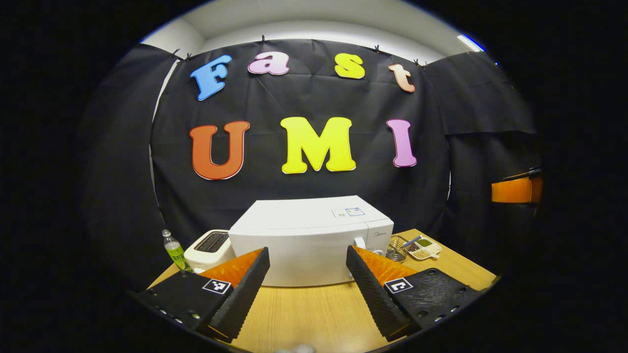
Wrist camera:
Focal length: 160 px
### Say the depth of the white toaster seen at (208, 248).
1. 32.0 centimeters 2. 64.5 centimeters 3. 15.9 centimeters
1. 32.0 centimeters

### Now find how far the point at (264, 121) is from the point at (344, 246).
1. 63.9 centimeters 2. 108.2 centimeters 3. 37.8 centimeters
1. 63.9 centimeters

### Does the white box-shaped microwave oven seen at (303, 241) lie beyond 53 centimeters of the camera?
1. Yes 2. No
2. No

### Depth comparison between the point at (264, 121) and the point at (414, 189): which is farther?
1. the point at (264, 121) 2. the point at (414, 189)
2. the point at (414, 189)

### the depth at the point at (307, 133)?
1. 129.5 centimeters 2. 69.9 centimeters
2. 69.9 centimeters

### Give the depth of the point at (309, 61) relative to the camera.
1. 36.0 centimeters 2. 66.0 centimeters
2. 66.0 centimeters

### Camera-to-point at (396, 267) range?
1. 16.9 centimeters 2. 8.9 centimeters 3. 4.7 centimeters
2. 8.9 centimeters

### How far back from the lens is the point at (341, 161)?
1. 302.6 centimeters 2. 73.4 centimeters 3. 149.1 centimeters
2. 73.4 centimeters

